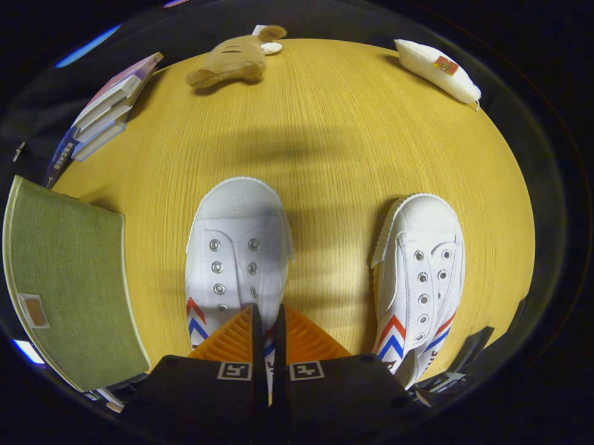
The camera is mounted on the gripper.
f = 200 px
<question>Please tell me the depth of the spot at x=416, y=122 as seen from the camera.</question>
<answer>7.9 in</answer>
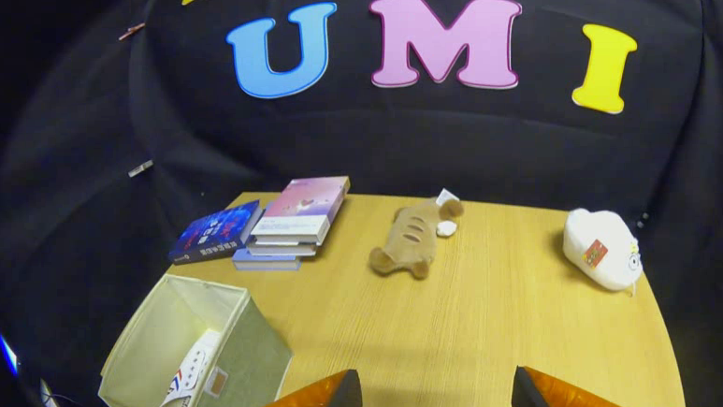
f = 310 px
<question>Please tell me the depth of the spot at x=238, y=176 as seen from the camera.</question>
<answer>43.9 in</answer>
